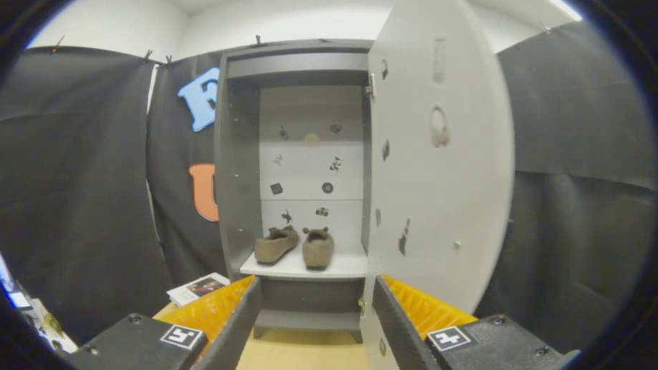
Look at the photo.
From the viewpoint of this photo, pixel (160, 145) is 35.2 inches away.
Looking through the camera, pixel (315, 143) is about 28.0 inches away.
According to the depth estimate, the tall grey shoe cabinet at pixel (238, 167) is 22.1 inches from the camera.
